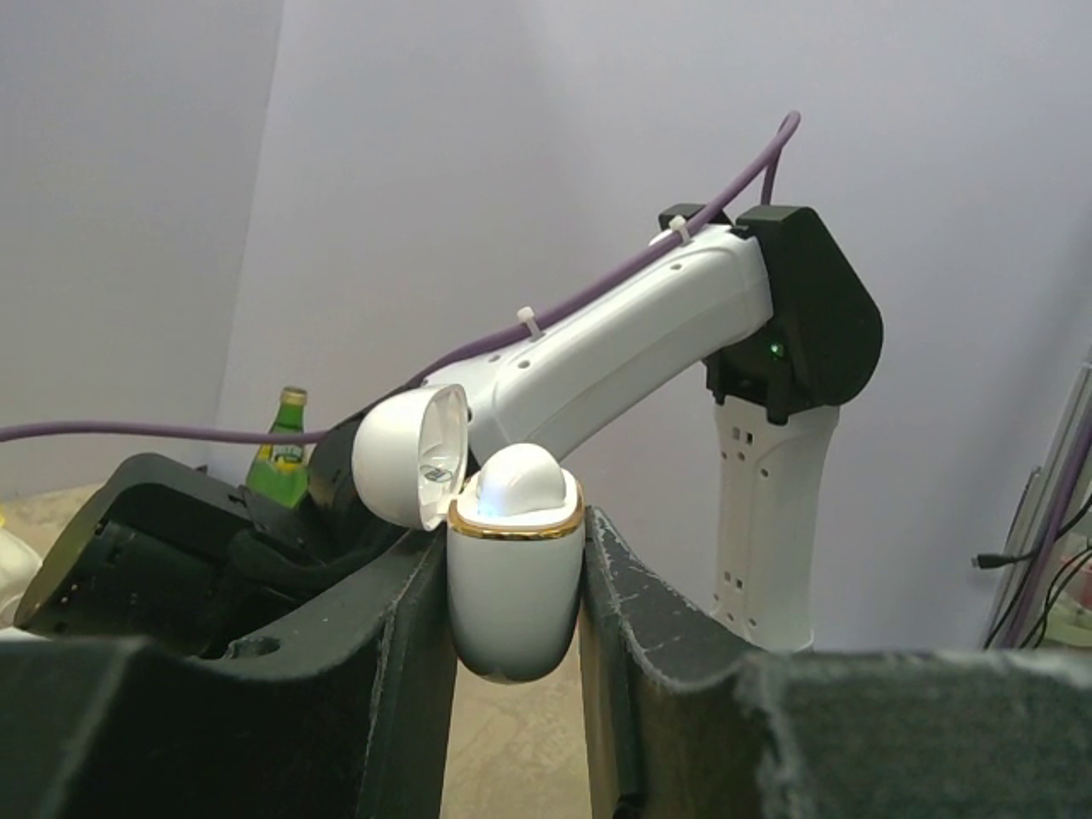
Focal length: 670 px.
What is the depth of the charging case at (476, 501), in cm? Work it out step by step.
Physical size ≈ 5.0 cm
Edges: (407, 390), (568, 648)
Apparent size = √((568 − 407)² + (648 − 390)²) = 304 px
Distance from the camera = focal length × physical size ÷ apparent size = 670 × 5.0 ÷ 304 = 11.0 cm
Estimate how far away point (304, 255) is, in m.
0.907
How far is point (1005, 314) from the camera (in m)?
0.678
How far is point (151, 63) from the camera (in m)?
0.723
